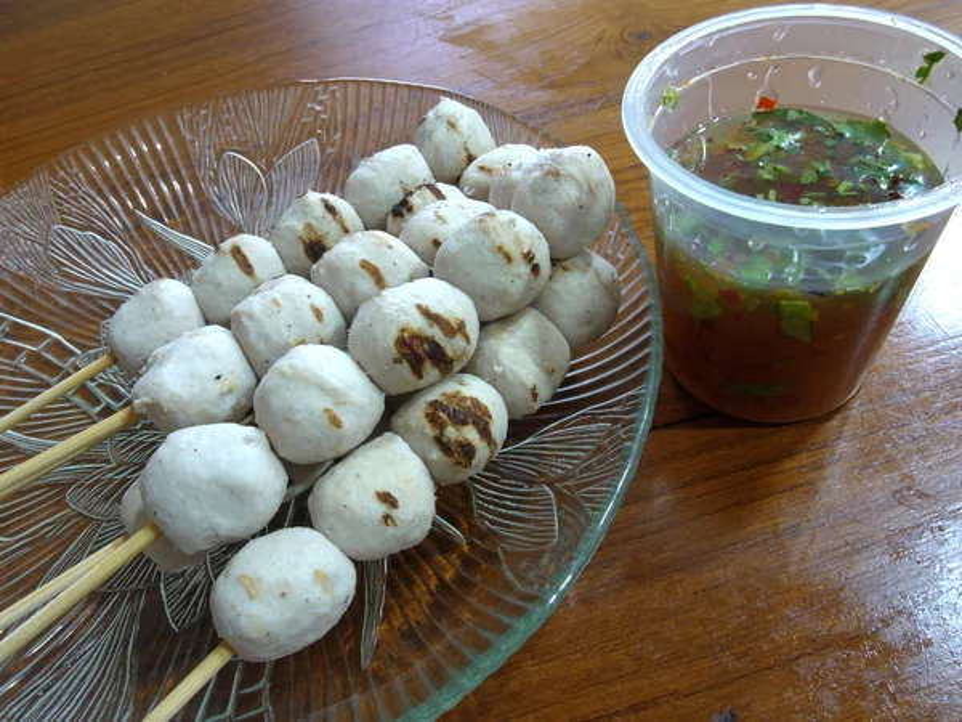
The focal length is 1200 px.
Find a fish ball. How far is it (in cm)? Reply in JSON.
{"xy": [214, 485], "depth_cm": 22.6}
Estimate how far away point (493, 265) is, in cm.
24.6
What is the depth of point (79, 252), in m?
0.313
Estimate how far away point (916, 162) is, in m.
0.268
